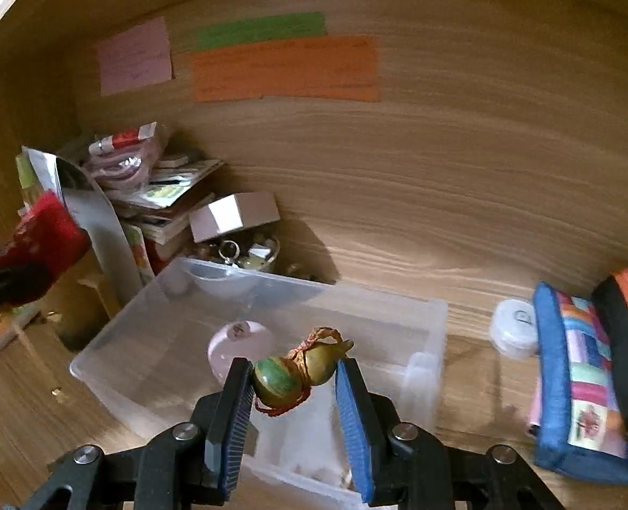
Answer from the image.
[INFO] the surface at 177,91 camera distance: 34.0 cm
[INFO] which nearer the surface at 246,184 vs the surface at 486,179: the surface at 486,179
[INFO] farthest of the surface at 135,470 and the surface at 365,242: the surface at 365,242
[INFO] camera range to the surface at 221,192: 39.2 cm
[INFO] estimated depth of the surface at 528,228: 27.5 cm
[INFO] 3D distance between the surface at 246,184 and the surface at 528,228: 30.8 cm
